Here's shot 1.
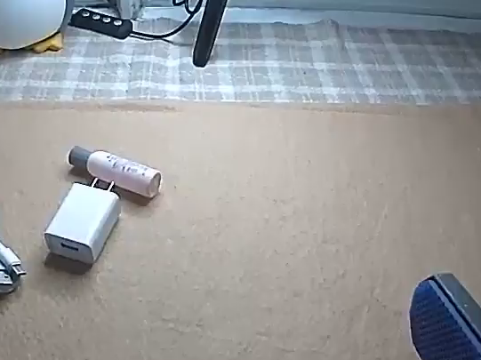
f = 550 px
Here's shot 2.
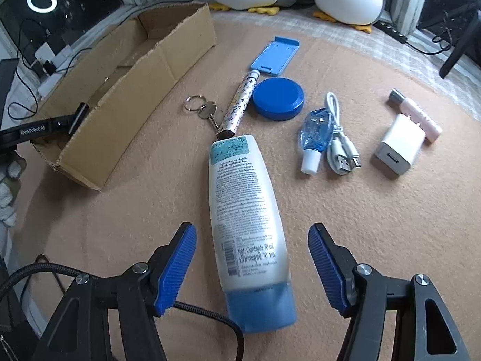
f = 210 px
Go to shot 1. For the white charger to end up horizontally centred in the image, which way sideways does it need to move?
Right
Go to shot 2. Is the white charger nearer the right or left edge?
Right
